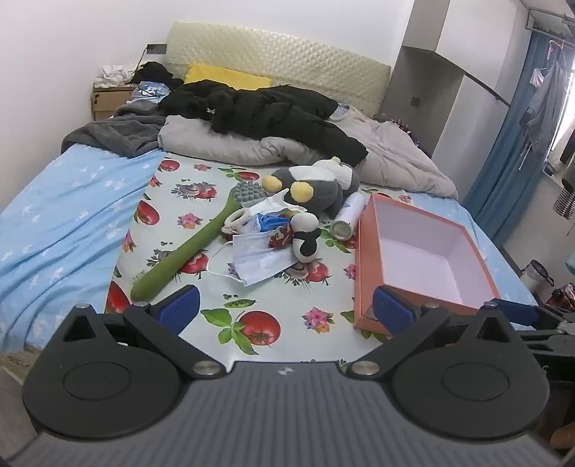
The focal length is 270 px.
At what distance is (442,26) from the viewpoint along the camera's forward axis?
4.178ft

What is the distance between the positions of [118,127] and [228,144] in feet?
1.527

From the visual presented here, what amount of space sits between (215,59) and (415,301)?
6.778 ft

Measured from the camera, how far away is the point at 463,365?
0.050 meters

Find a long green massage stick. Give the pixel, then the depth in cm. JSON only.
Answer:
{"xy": [194, 244], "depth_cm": 51.2}

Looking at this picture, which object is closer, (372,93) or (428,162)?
(428,162)

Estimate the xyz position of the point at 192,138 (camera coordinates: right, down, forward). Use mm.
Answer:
(-326, -304, 853)

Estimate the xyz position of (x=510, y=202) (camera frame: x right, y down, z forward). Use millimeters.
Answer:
(2022, -220, 1799)

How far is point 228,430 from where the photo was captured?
0.038m

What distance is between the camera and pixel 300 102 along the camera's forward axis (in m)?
1.033

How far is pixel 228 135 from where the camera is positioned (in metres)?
0.908

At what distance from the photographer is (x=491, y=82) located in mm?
1519

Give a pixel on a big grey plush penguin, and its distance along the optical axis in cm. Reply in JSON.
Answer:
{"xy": [316, 187], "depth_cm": 65.2}

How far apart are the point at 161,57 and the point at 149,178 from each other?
1.707 m

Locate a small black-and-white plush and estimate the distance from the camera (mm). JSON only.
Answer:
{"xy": [306, 234], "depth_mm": 550}

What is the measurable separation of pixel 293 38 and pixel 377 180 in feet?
4.917

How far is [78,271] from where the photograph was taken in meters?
0.383

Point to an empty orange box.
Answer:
(363,259)

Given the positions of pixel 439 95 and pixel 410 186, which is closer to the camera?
pixel 410 186

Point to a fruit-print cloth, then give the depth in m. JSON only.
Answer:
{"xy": [201, 223], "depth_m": 0.599}

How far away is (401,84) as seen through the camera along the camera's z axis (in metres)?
1.980

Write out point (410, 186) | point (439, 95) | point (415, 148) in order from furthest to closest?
point (439, 95) → point (415, 148) → point (410, 186)
